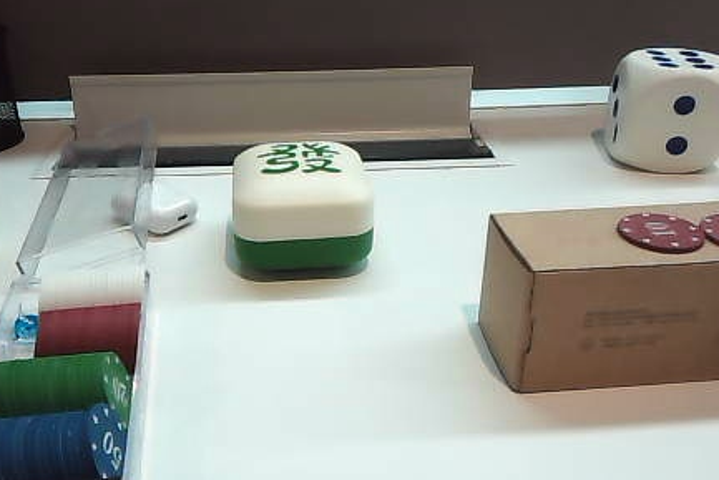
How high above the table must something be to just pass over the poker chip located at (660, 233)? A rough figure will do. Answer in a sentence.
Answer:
Its top is 0.07 m up.
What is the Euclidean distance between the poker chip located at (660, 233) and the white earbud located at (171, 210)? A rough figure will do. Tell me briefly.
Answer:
Roughly 0.31 m.
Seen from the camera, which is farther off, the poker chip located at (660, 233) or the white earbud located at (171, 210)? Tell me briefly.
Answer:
The white earbud, I'd say.
